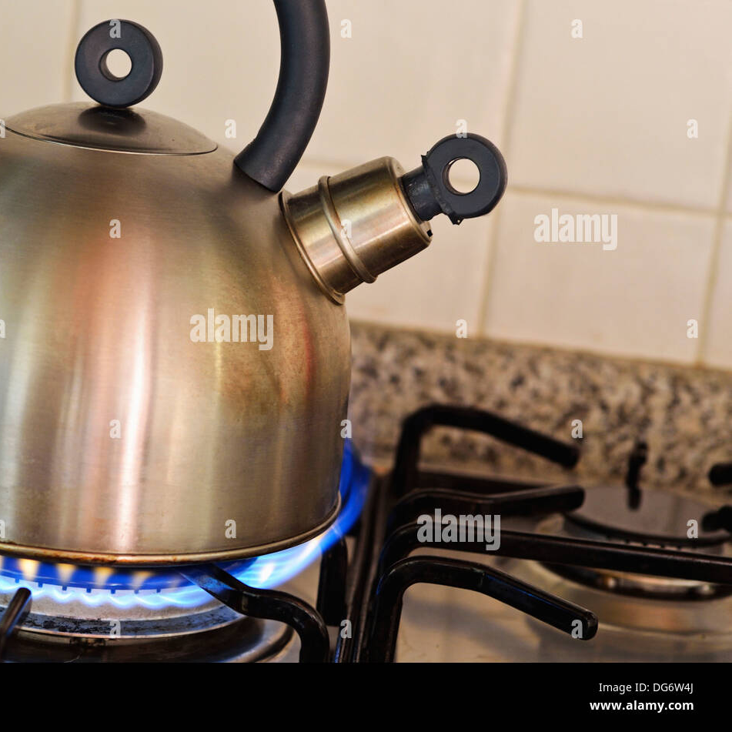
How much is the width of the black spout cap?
About 3.2 centimeters.
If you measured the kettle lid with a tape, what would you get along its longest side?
8.2 centimeters end to end.
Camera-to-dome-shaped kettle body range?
57.9 centimeters.
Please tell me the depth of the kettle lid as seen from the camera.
It's 63.9 centimeters away.
